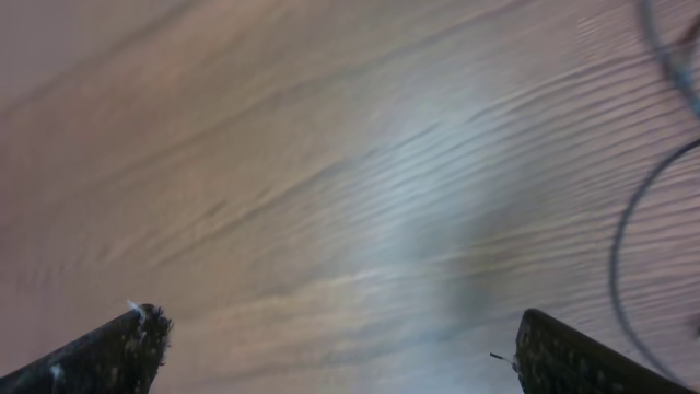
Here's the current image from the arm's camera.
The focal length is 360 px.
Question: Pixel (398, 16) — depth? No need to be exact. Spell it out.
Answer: thirty-seven centimetres

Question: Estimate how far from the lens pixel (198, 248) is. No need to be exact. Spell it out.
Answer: forty-three centimetres

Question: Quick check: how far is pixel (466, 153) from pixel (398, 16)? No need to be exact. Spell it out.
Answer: sixteen centimetres

